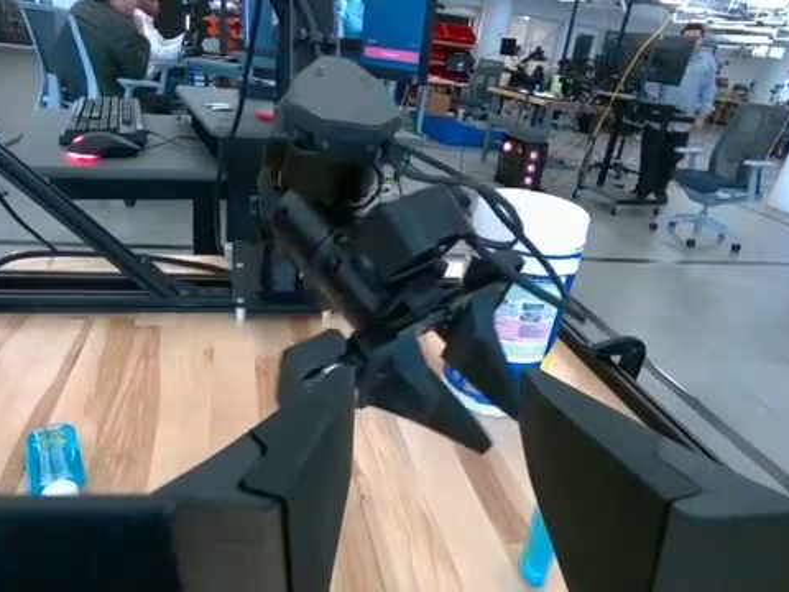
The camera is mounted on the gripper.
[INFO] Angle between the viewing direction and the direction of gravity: 63 degrees
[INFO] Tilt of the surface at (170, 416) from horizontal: 0 degrees
